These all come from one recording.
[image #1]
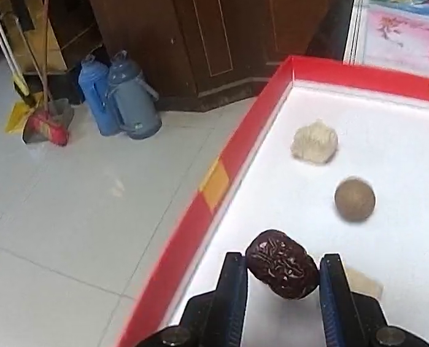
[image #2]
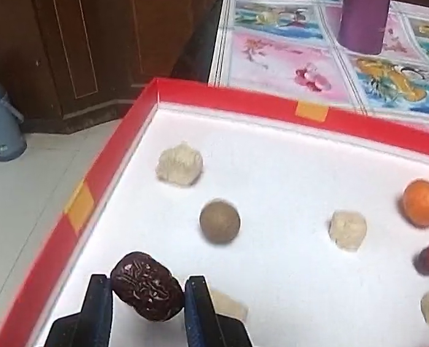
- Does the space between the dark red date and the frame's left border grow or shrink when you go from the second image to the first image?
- Grow
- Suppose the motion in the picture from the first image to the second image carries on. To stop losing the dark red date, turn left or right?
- Left
